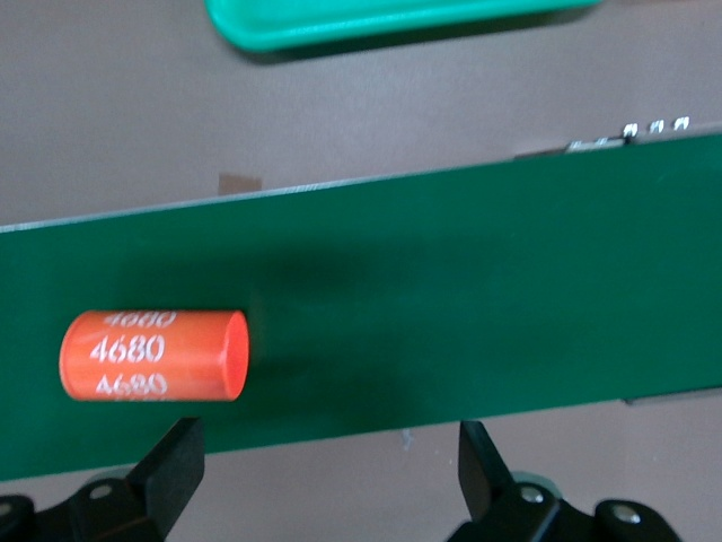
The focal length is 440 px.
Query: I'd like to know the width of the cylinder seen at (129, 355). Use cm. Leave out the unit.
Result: 4.4
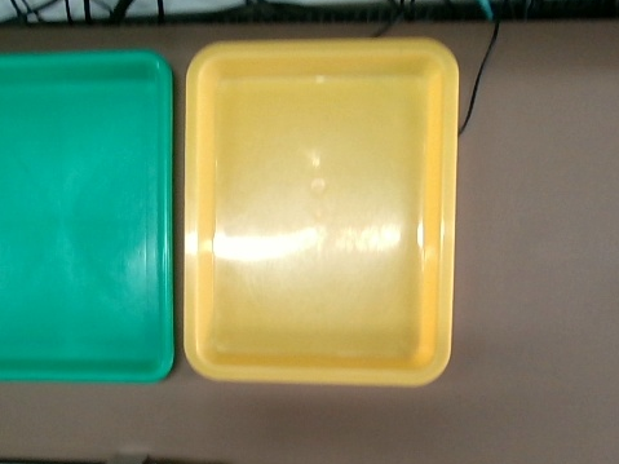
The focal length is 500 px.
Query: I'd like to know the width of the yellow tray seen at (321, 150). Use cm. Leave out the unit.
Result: 26.3
